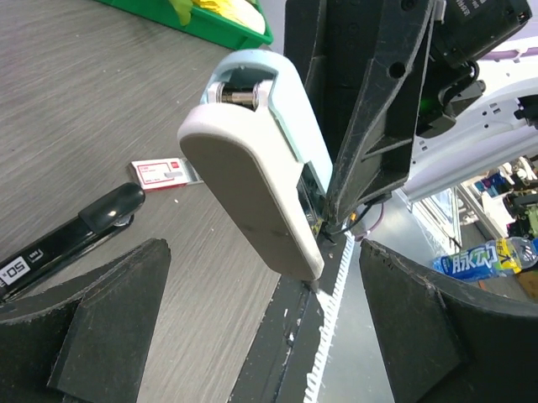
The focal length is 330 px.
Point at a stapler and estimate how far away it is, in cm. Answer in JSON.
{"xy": [250, 138], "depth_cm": 8.7}
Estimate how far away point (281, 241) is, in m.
0.126
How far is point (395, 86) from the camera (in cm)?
15.6
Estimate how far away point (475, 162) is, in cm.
81.8
